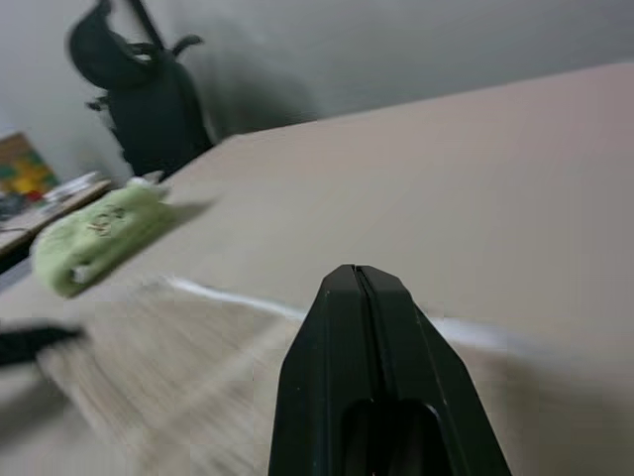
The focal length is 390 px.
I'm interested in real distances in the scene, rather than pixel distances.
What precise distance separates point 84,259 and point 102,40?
0.622 metres

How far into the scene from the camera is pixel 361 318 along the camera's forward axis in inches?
2.73

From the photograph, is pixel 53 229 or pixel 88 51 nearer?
pixel 53 229

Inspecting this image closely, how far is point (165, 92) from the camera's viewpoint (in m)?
0.861

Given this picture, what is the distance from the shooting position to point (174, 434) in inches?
7.13

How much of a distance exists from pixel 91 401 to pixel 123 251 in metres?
0.264

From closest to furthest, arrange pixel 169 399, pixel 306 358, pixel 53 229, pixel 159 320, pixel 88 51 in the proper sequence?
pixel 306 358 < pixel 169 399 < pixel 159 320 < pixel 53 229 < pixel 88 51

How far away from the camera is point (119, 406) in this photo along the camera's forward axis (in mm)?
221

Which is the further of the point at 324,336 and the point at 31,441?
the point at 31,441

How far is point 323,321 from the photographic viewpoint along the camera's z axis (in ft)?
0.227

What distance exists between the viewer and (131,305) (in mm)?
334

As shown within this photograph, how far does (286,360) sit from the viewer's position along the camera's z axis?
0.070 metres

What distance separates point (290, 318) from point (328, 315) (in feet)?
0.517

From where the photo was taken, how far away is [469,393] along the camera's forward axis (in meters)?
0.060

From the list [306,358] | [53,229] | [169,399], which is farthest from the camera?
[53,229]

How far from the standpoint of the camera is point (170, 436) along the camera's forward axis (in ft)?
0.597

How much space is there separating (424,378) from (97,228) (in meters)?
0.483

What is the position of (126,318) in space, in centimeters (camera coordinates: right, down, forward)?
(-14.8, 6.5, 31.0)

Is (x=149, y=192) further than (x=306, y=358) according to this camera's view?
Yes

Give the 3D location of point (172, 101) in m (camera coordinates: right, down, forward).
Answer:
(-0.308, -0.301, 0.860)

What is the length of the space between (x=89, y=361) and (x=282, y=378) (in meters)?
0.262

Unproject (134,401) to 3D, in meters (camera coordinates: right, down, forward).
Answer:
(-0.101, 0.093, 0.219)
